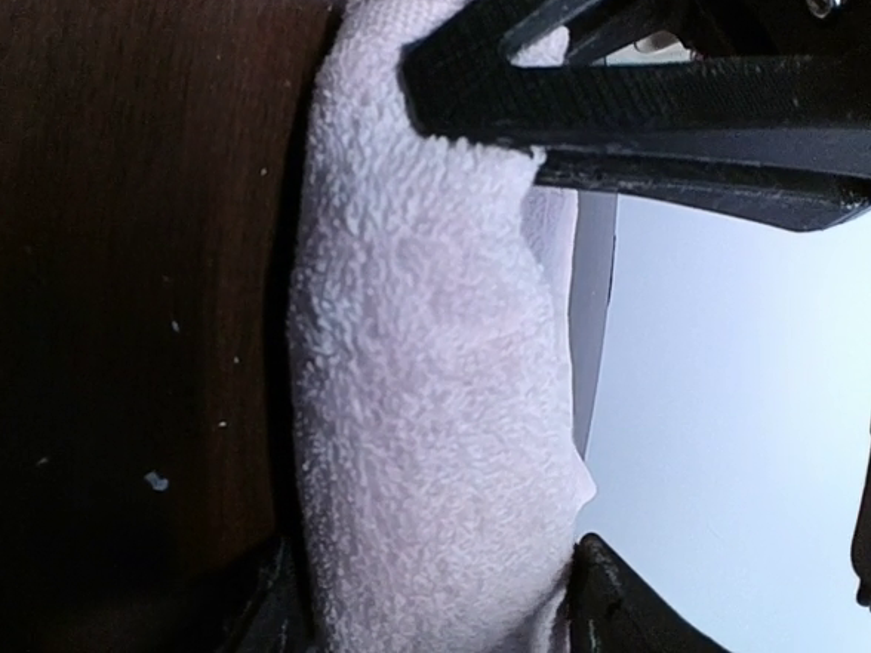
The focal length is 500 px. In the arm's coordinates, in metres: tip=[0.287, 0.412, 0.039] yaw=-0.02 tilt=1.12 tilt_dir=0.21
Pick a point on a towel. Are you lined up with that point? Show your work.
Towel: at (445, 483)
Spot straight below the gripper: (436, 563)
Gap right in the picture ≈ -0.013 m
Gap up in the picture ≈ 0.031 m
Picture right, in the arm's axes = (cos(yaw), sin(yaw)) = (cos(-0.02), sin(-0.02)) = (1.000, -0.020)
Picture up, in the arm's axes = (-sin(yaw), cos(yaw)) = (0.020, 1.000)
Move = gap right × picture right + gap up × picture up = -0.013 × (1.000, -0.020) + 0.031 × (0.020, 1.000) = (-0.012, 0.031) m
Target = tip + move = (0.287, 0.412) + (-0.012, 0.031) = (0.275, 0.443) m
Length of the move = √((-0.012)² + 0.031²) = 0.033 m
Lined up (within 0.02 m)? 0.033 ≥ 0.02, so no
